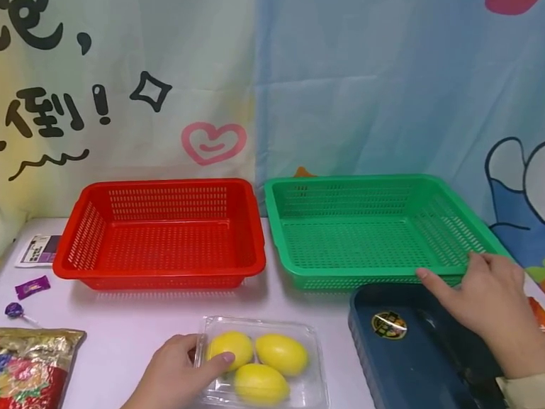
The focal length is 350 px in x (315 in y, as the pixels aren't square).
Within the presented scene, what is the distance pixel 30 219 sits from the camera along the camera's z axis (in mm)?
696

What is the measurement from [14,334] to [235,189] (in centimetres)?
48.2

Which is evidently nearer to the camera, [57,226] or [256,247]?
[256,247]

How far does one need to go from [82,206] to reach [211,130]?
29.0cm

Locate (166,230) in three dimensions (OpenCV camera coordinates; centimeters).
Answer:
(-22.5, 6.2, 72.2)

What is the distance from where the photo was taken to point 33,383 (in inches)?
16.37

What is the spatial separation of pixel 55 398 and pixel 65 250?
243 mm

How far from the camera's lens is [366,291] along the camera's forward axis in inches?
26.05

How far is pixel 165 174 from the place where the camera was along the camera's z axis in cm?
70.3

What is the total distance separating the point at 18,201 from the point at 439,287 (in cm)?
75.4

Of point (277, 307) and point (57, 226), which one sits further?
point (57, 226)

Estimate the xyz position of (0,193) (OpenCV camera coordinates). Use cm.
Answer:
(-50.5, -2.5, 56.5)

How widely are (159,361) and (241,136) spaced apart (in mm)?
439

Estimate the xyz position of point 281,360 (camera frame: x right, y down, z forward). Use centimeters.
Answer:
(1.2, 24.3, 50.0)

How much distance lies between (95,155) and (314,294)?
1.630 feet

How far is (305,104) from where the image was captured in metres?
0.614

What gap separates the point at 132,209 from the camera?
70.7cm

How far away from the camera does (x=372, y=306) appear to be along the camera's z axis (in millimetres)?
636

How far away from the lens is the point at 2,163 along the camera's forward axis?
541 mm

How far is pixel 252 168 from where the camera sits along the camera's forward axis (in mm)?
700
